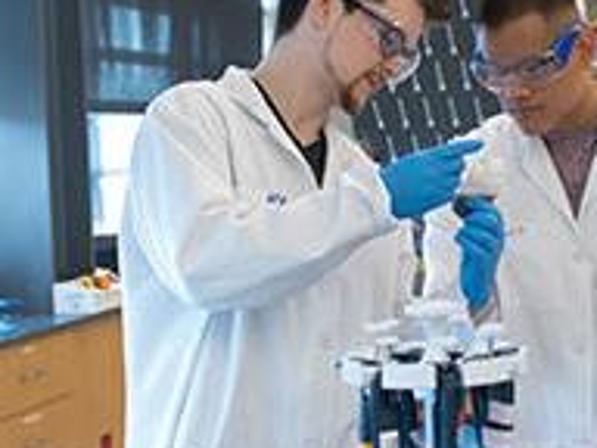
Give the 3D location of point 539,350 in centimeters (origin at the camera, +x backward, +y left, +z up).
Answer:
(-274, -41, -22)

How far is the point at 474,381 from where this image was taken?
1582mm

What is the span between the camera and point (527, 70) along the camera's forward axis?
8.67ft

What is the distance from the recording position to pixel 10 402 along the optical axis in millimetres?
4496

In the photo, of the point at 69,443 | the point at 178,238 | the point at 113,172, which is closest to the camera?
the point at 178,238

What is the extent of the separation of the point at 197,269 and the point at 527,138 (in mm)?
756

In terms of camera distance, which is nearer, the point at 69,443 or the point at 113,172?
the point at 69,443

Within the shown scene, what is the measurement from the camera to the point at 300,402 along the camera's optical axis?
2.52 meters

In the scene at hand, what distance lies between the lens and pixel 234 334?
252 cm

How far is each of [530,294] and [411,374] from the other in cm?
126

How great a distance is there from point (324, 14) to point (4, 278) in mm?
3145

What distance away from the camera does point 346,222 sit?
2347 mm

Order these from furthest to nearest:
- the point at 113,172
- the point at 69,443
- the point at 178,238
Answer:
the point at 113,172 → the point at 69,443 → the point at 178,238

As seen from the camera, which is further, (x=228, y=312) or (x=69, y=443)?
(x=69, y=443)

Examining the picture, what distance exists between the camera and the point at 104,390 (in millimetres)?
5135

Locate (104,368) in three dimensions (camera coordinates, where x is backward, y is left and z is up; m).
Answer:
(-5.15, 0.59, -0.45)

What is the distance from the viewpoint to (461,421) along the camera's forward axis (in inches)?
62.7

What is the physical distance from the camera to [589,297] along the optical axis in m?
2.77

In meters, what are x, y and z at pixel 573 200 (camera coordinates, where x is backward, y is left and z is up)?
(-2.83, -0.48, 0.04)

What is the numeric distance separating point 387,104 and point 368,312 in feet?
16.0

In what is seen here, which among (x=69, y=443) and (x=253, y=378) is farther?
(x=69, y=443)

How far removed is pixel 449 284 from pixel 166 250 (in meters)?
0.46

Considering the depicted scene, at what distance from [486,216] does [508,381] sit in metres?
0.84
